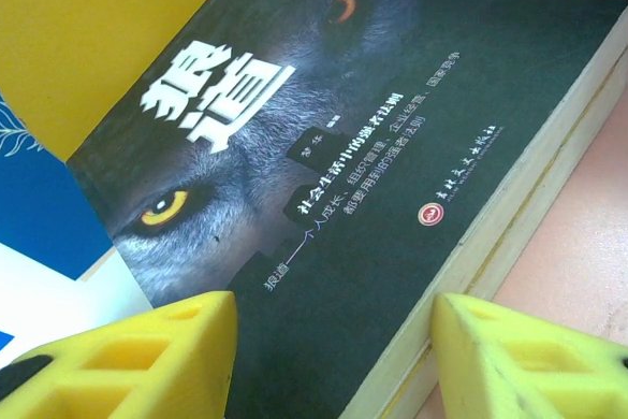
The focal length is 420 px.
Determine if the end effector, advanced 3 cm along its pointing direction, would still be short of the book at (332, 155).
yes

If I want the fingers aimed exactly at the book at (332, 155), how do I shift them without going forward? Report lengths in cm.
0.1 cm left and 1.8 cm up should do it.

